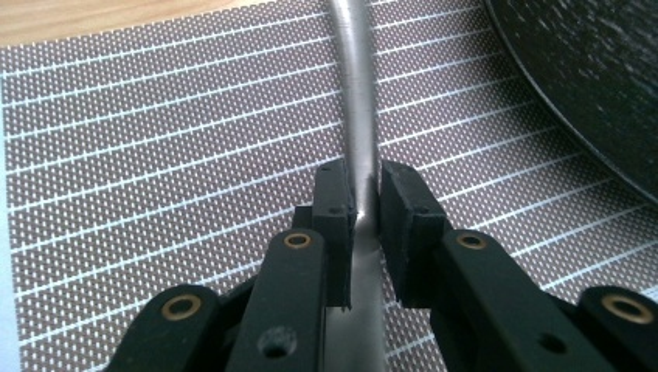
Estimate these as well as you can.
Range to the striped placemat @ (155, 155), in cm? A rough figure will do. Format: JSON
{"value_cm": 11}
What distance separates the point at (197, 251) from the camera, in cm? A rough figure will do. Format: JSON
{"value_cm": 10}
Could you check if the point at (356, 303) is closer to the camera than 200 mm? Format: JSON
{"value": true}
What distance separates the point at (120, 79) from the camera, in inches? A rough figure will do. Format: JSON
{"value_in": 5}
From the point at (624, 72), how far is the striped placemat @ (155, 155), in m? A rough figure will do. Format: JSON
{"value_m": 0.18}
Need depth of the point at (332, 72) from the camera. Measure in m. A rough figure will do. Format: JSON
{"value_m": 0.13}
